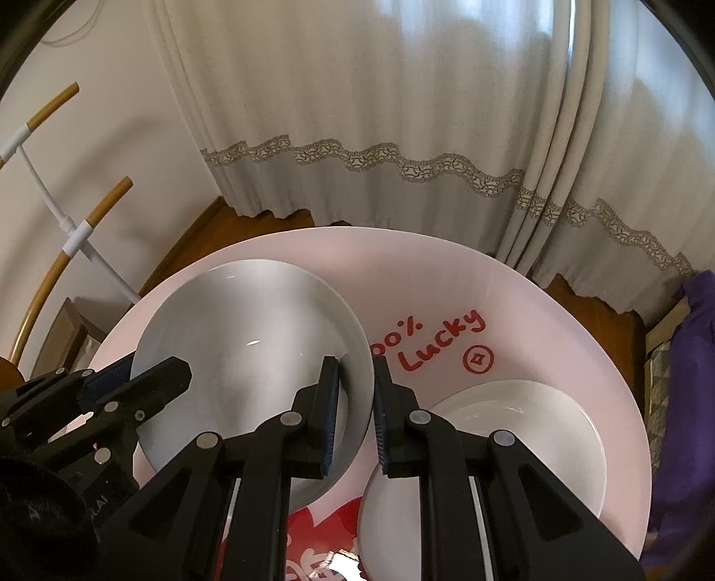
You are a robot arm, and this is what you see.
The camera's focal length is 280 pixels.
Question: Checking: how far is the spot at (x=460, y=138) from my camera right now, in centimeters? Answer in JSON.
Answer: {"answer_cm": 60.6}

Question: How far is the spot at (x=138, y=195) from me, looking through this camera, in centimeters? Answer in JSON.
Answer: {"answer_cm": 87.3}

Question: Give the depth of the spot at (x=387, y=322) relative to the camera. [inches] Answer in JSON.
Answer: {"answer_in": 7.1}

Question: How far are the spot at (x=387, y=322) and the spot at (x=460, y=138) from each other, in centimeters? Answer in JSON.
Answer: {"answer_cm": 65.7}

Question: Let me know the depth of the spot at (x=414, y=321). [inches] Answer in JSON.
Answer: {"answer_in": 7.1}

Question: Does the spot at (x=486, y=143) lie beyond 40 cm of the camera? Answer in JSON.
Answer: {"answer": true}

